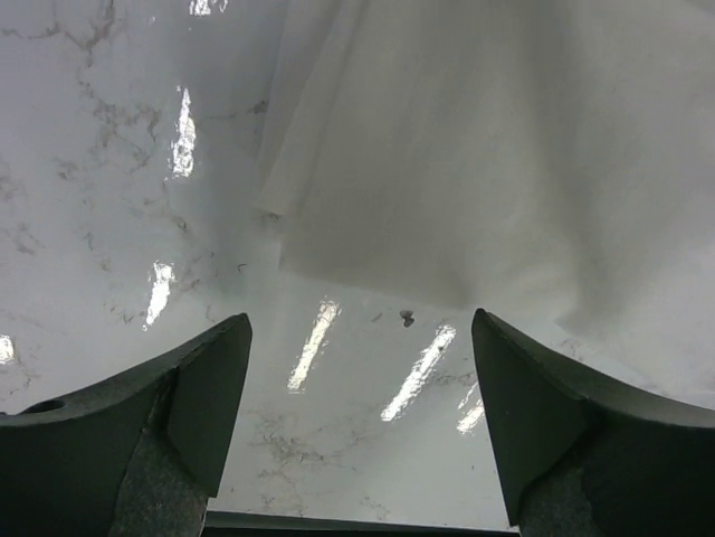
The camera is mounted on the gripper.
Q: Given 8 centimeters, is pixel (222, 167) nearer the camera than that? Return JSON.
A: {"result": false}
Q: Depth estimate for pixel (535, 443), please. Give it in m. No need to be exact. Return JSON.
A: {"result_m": 0.09}
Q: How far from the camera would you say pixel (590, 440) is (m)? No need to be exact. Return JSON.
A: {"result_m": 0.07}
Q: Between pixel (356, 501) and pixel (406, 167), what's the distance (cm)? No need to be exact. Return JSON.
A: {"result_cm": 22}
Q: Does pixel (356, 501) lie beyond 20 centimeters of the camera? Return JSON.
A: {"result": true}
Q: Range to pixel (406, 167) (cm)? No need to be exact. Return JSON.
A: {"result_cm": 14}
